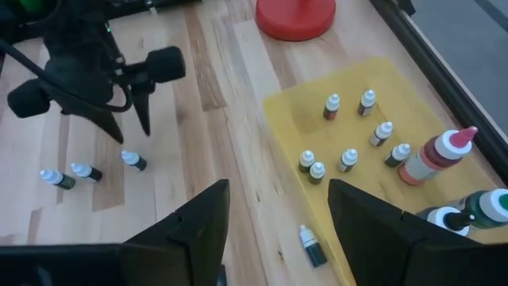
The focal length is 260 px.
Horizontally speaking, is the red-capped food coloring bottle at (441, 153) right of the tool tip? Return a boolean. true
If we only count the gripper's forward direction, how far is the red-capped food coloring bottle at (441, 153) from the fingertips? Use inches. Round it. about 6 in
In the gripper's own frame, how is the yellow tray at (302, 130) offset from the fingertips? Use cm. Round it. right by 6 cm; down by 6 cm; forward by 27 cm
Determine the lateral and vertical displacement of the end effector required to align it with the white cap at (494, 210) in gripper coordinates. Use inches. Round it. right by 8 in; down by 3 in
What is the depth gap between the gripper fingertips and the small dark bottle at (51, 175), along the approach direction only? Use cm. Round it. about 21 cm
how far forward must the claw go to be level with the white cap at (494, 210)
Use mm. about 96 mm
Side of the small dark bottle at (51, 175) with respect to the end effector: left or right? left
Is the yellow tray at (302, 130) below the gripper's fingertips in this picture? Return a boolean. false
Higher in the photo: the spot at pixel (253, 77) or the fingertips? the spot at pixel (253, 77)
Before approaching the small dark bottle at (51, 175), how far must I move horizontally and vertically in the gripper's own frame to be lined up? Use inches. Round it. left by 11 in; down by 4 in
